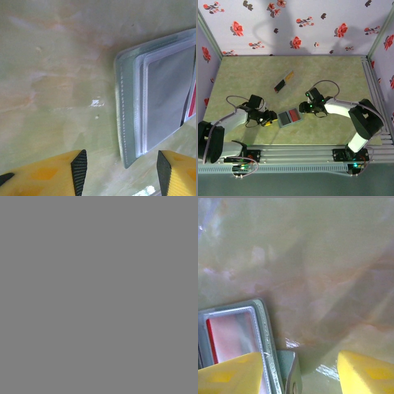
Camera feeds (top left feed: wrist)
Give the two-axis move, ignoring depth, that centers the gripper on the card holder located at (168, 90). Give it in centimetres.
right 4.0 cm, up 1.1 cm
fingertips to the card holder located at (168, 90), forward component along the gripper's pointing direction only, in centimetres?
about 5.6 cm
